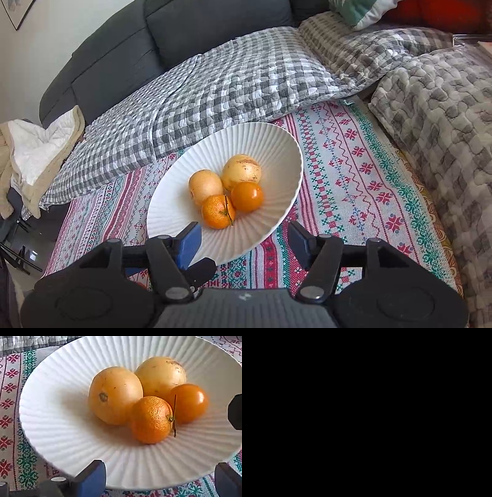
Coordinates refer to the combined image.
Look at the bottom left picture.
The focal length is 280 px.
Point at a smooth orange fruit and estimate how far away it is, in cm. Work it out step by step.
Position in the image: (189, 402)
Endpoints: (186, 383), (194, 421)
Apparent size = sqrt((194 - 186)**2 + (421 - 383)**2) = 39 px
Actual size ~ 3.3 cm
Depth = focal length * actual size / apparent size = 280 * 3.3 / 39 = 23.7 cm
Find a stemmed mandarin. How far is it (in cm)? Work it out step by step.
Position in the image: (151, 420)
Endpoints: (149, 444), (150, 396)
Apparent size = sqrt((150 - 149)**2 + (444 - 396)**2) = 48 px
Actual size ~ 3.9 cm
Depth = focal length * actual size / apparent size = 280 * 3.9 / 48 = 22.8 cm
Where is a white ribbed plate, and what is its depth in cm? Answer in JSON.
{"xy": [56, 416], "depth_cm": 23.3}
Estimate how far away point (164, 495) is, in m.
0.209
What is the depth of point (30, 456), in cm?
22.5
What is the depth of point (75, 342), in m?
0.298
